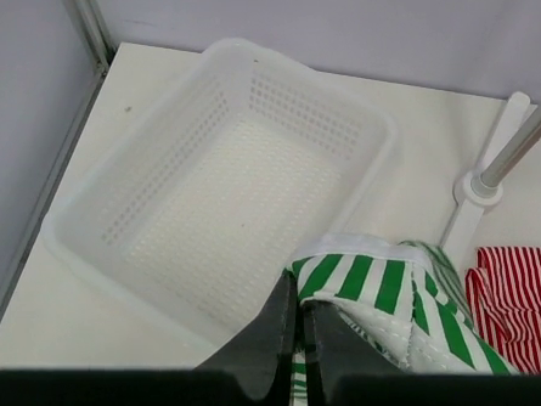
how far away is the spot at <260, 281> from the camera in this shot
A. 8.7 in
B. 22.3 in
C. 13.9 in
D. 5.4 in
B.
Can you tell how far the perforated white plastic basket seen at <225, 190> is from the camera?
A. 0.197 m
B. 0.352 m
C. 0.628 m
C.
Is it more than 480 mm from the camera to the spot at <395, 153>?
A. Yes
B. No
A.
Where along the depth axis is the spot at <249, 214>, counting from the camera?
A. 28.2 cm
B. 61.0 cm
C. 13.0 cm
B.
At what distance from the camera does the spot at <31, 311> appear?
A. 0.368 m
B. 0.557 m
B.
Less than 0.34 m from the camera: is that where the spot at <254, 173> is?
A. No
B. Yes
A.
